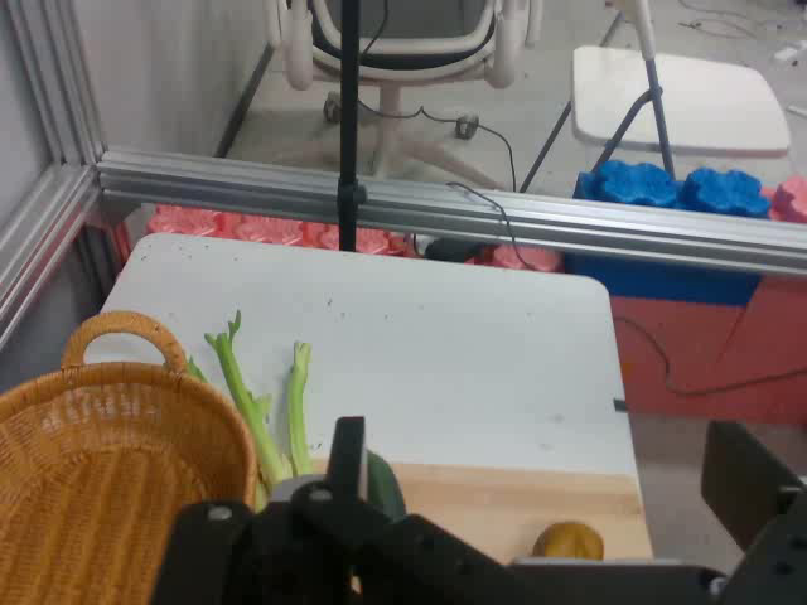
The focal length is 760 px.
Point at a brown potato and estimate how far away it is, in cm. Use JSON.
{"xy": [568, 543], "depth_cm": 60.4}
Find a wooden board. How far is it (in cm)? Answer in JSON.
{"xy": [505, 498], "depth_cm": 69.6}
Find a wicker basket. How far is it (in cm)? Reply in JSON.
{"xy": [106, 454], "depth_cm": 69.9}
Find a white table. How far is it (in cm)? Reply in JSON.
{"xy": [479, 366], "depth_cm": 80.5}
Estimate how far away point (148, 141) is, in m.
1.531
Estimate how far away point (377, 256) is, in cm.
92.1
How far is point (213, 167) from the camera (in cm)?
102.7
